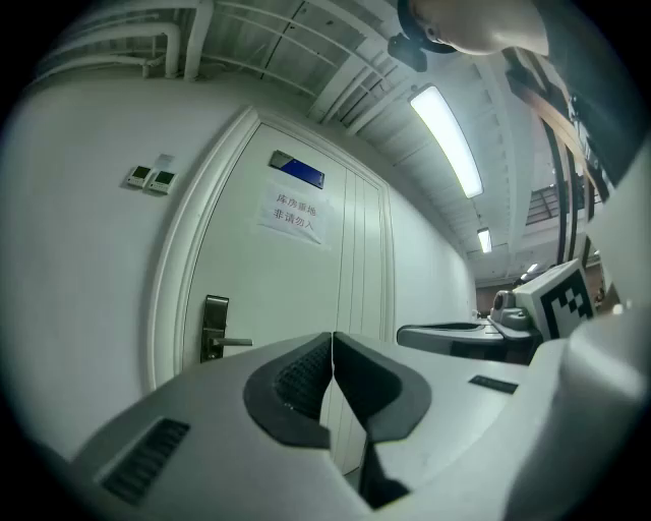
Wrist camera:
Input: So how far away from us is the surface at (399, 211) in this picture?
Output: Roughly 124.3 centimeters
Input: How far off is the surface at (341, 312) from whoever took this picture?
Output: Roughly 68.0 centimeters
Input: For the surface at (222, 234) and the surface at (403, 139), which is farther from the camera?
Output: The surface at (403, 139)
